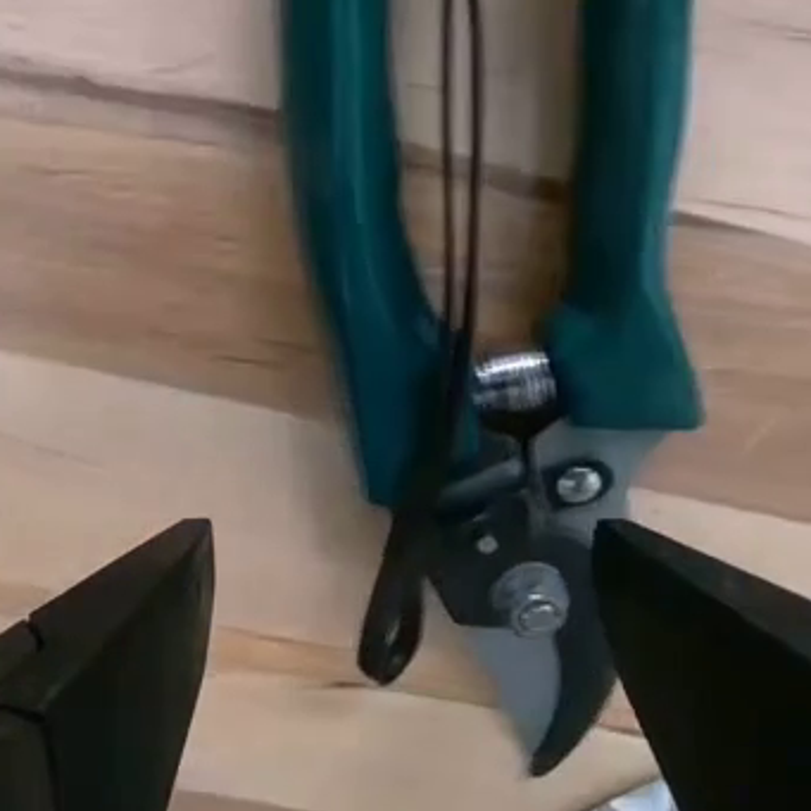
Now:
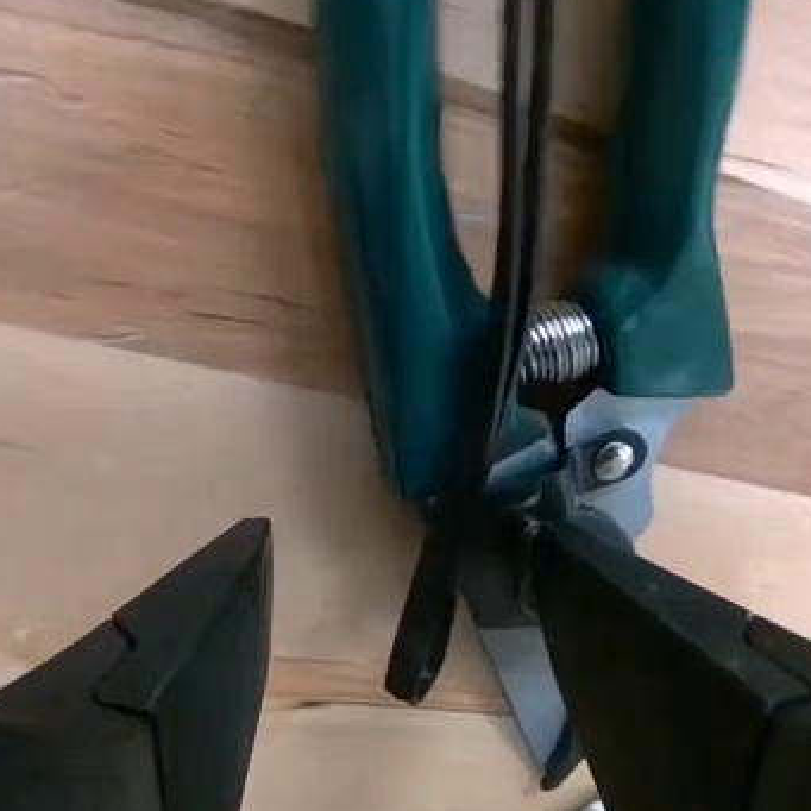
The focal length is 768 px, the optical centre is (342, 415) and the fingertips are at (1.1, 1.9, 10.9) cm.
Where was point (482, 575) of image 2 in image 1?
[456, 578]
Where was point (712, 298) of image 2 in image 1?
[669, 340]
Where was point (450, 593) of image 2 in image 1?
[417, 593]
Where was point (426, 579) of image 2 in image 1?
[389, 579]
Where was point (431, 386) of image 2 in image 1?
[391, 412]
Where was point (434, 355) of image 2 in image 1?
[391, 386]
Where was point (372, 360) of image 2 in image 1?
[344, 390]
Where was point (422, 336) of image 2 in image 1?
[377, 369]
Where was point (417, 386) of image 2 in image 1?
[377, 412]
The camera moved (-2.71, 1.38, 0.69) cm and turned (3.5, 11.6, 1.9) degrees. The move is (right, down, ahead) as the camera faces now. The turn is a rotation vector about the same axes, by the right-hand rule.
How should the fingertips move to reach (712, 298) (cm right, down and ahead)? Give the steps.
Same point in image 1: (669, 340)
Lens distortion: small
With the camera's turn undone = (669, 340) rotated by (-3.5, -11.6, -1.9) degrees = (495, 383)
Shift in x = 495 - 712 = -217 px
Pixels from centre = 495 - 342 = 153 px
Depth = (focal length * move right - pixels from centre * move ahead) / shift = (768 * (-2.71) - 153 * 0.69) / (-217) = (-2081.28 - 105.57) / (-217) = -2186.85 / (-217) = 10.1 cm
Right of the camera = (x - centre x) * depth / focal length = (712 - 342) * 10.1 / 768 = 4.9 cm
Down from the camera = (y - centre y) * depth / focal length = (298 - 415) * 10.1 / 768 = -1.5 cm
From the fingertips = (right, down, depth) - fingertips = (4.9, -1.5, 10.1) - (1.1, 1.9, 10.9) = (3.8, -3.4, -0.8) cm
Between the fingers? no
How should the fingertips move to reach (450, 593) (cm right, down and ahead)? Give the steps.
Same point in image 1: (417, 593)
Lens distortion: small
With the camera's turn undone = (417, 593) rotated by (-3.5, -11.6, -1.9) degrees = (268, 643)
Shift in x = 268 - 450 = -182 px
Pixels from centre = 268 - 342 = -74 px
Depth = (focal length * move right - pixels from centre * move ahead) / shift = (768 * (-2.71) - (-74) * 0.69) / (-182) = (-2081.28 - (-51.06)) / (-182) = -2030.22 / (-182) = 11.2 cm
Right of the camera = (x - centre x) * depth / focal length = (450 - 342) * 11.2 / 768 = 1.6 cm
Down from the camera = (y - centre y) * depth / focal length = (593 - 415) * 11.2 / 768 = 2.6 cm
From the fingertips = (right, down, depth) - fingertips = (1.6, 2.6, 11.2) - (1.1, 1.9, 10.9) = (0.5, 0.7, 0.3) cm
Between the fingers? yes
